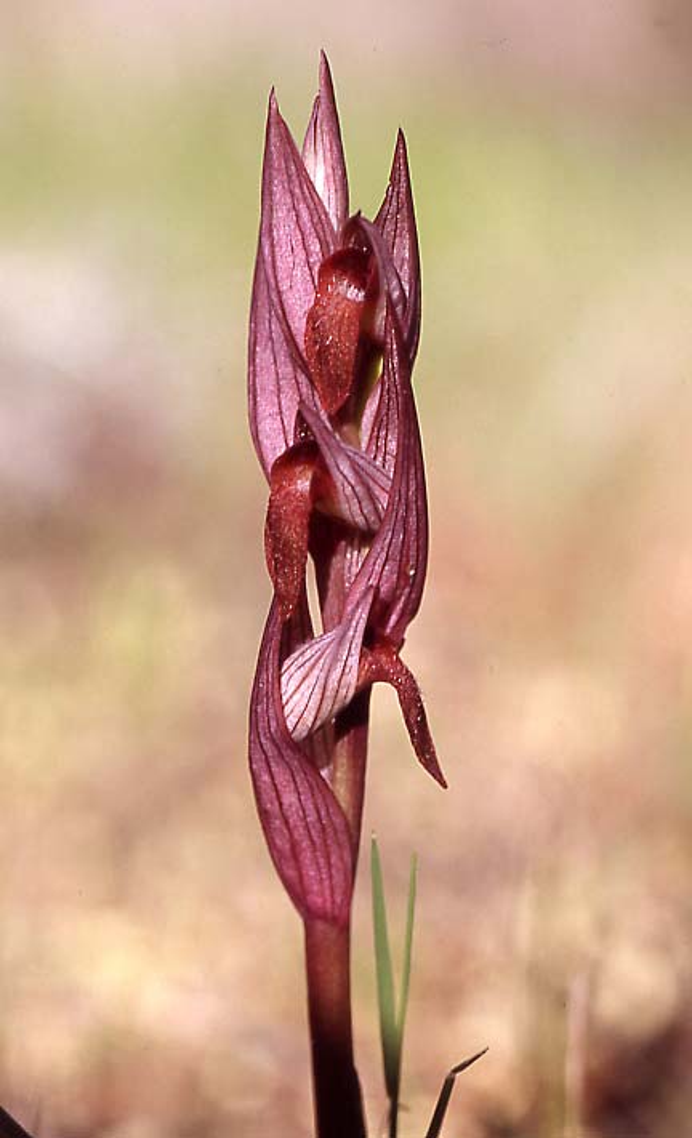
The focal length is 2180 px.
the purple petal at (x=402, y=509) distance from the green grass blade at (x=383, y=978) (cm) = 4
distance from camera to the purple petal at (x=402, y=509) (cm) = 16
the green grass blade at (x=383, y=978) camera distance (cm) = 18
